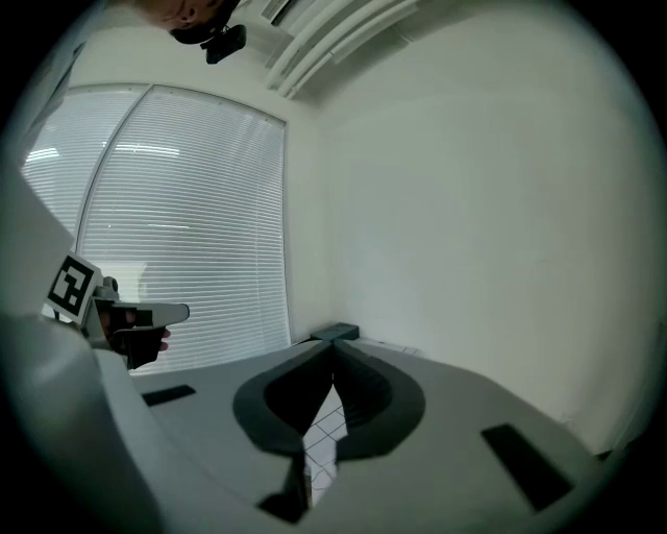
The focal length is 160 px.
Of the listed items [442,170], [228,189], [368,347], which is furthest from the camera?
[228,189]

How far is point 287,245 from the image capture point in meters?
0.880

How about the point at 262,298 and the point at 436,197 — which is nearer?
the point at 436,197

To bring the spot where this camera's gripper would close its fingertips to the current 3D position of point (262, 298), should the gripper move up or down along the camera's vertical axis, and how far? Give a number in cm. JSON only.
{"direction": "down", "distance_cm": 12.4}

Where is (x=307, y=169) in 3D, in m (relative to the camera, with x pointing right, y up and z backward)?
(-0.195, 0.697, -1.039)

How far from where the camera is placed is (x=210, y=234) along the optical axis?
2.083 ft

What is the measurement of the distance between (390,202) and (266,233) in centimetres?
67.3

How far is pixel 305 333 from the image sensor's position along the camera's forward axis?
88.4 cm

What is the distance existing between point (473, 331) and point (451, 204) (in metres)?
0.490

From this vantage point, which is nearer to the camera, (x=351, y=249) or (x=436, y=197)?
(x=436, y=197)

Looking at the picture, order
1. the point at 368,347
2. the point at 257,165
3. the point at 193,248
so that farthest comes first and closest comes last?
the point at 257,165
the point at 193,248
the point at 368,347

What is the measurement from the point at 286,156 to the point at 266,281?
84.3cm

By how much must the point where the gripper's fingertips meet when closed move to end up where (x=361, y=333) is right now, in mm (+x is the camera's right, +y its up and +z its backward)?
(153, -326, -721)

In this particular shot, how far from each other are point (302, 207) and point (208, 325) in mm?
852

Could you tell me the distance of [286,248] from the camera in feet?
2.869

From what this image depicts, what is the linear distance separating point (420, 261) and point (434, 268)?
64 mm

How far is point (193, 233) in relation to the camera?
582mm

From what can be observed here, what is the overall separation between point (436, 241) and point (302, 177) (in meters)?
0.921

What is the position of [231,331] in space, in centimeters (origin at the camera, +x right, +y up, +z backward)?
(-49.6, -31.9, -64.9)

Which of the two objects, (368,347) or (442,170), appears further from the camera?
(442,170)

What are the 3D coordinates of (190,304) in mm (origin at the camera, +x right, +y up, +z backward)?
(-641, -173, -543)

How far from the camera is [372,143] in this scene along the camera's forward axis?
29.89 inches

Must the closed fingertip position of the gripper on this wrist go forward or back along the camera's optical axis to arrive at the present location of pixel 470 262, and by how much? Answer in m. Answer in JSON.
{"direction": "forward", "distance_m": 0.367}

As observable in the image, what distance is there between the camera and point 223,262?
0.668 m

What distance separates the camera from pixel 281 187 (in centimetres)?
91.8

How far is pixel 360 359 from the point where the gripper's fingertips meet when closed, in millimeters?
36

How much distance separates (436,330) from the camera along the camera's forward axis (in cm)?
55.3
